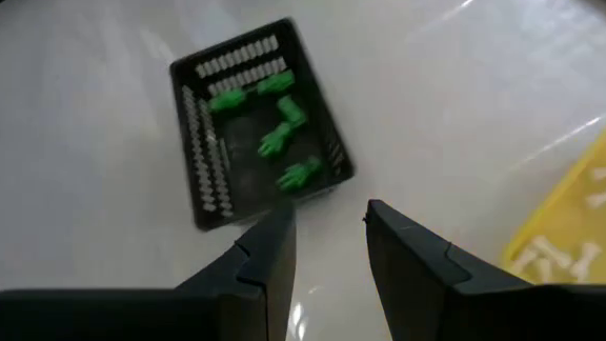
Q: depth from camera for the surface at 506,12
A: 309 millimetres
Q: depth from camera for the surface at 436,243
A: 76 millimetres
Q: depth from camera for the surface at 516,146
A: 261 millimetres
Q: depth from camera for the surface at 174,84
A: 279 millimetres
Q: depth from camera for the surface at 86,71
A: 386 millimetres
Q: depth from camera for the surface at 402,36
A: 321 millimetres
